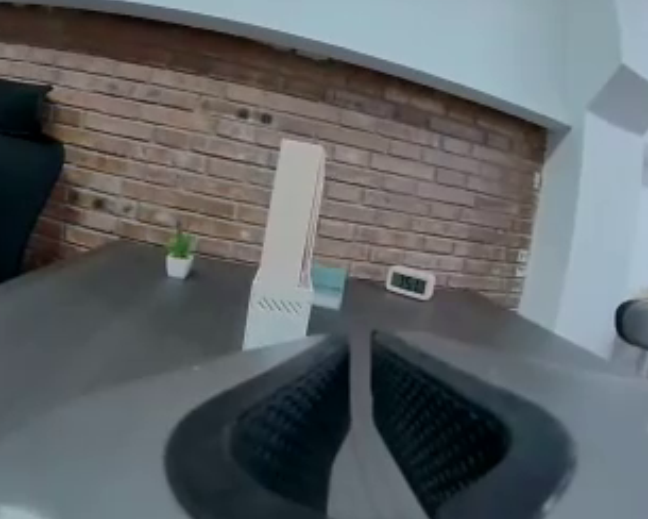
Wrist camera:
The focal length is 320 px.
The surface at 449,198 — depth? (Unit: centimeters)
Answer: 103.7 cm
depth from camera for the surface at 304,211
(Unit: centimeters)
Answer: 43.4 cm
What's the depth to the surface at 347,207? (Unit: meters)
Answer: 0.997 m
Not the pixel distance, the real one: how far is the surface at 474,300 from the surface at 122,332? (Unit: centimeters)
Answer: 93.5 cm
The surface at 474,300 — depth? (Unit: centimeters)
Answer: 98.0 cm
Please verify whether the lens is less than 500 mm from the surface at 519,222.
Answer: no
